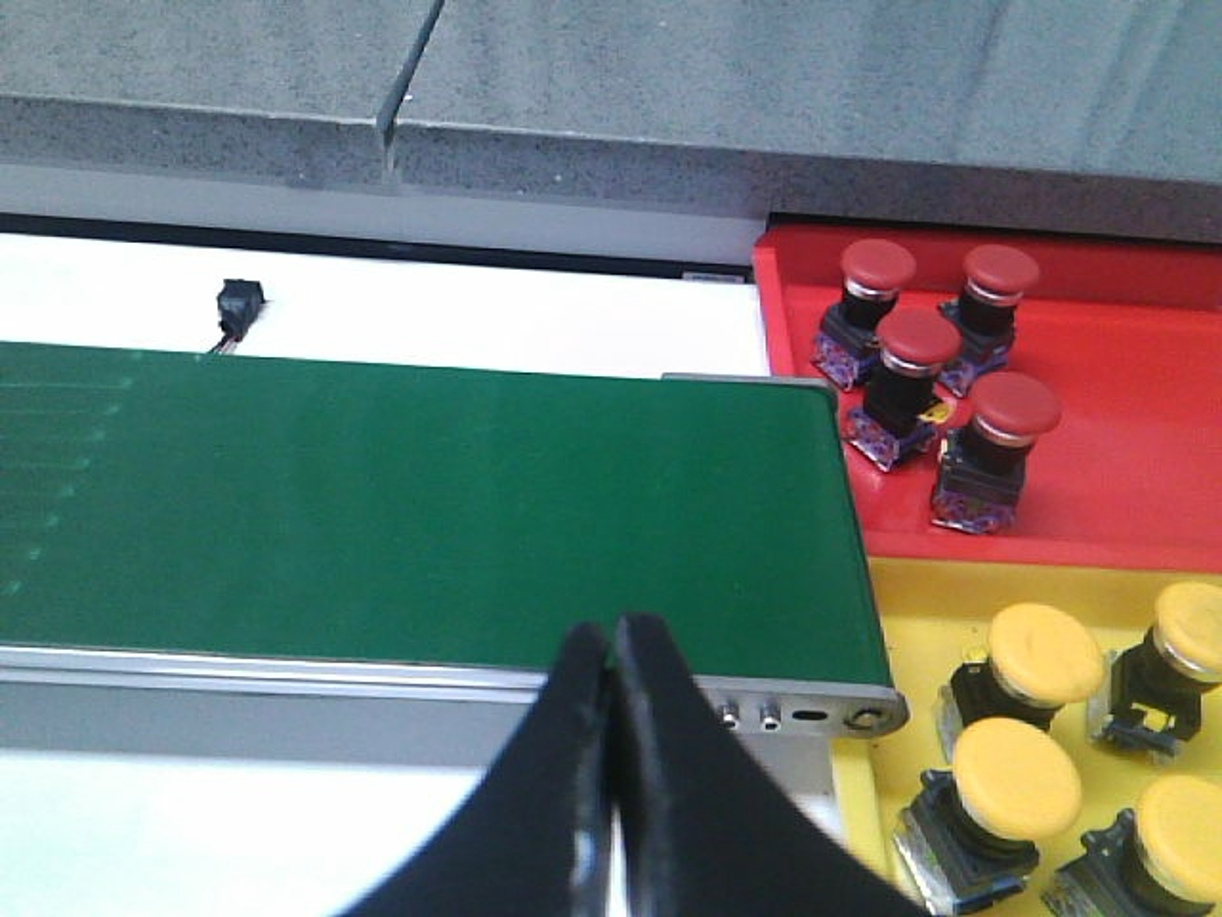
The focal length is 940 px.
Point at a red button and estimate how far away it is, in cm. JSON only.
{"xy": [881, 266], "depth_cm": 47.5}
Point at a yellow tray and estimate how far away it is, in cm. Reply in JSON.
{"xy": [936, 602], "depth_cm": 41.4}
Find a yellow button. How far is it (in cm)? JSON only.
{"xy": [1020, 784], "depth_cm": 28.5}
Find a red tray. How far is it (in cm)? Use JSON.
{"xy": [1121, 316], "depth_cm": 58.2}
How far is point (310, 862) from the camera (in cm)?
33.3
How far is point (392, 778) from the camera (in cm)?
35.6
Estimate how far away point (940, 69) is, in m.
0.60
